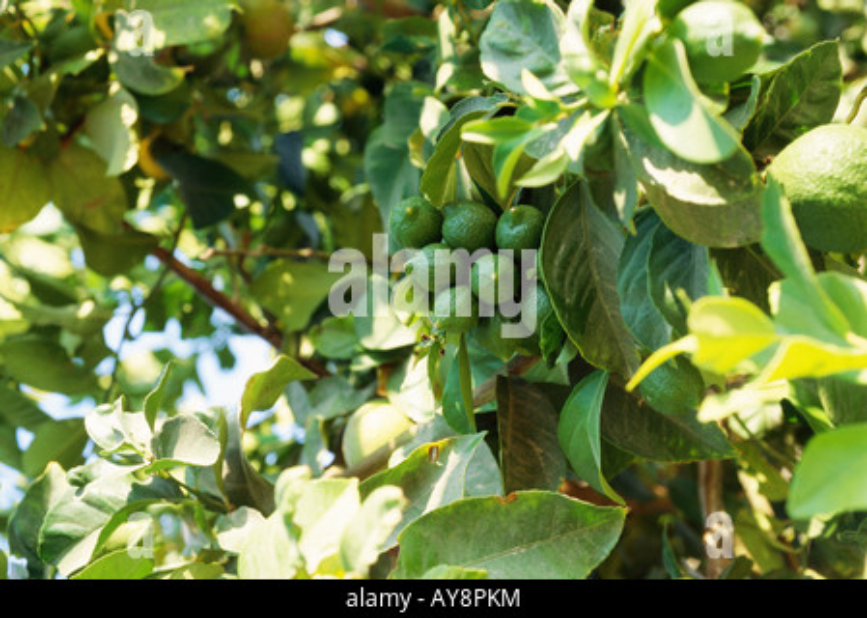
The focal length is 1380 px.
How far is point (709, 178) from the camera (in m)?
0.63
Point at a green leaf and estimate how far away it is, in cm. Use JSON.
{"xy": [512, 537], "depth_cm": 66.1}
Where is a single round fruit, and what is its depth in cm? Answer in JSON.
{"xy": [373, 429], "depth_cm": 89.9}
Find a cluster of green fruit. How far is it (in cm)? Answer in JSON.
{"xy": [481, 273], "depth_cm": 71.6}
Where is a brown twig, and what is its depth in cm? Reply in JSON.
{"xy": [711, 506], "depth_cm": 107.0}
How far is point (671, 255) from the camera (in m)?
0.69
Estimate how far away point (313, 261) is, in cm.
117.8
